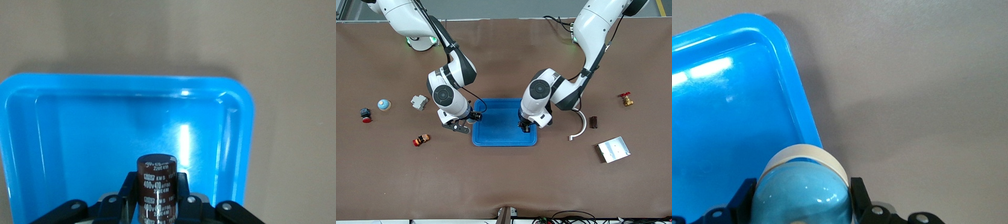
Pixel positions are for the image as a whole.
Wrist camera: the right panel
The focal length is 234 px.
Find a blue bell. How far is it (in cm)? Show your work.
Location: (803, 199)
Opposite edges: (753, 195), (850, 195)
Size in pixels = 850 - 753 = 97 px
Actual size ≈ 5.5 cm
Depth = focal length × actual size / size in pixels = 234 × 5.5 / 97 = 13.3 cm
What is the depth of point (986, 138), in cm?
24.2
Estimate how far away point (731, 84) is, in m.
0.236
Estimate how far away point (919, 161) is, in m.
0.252
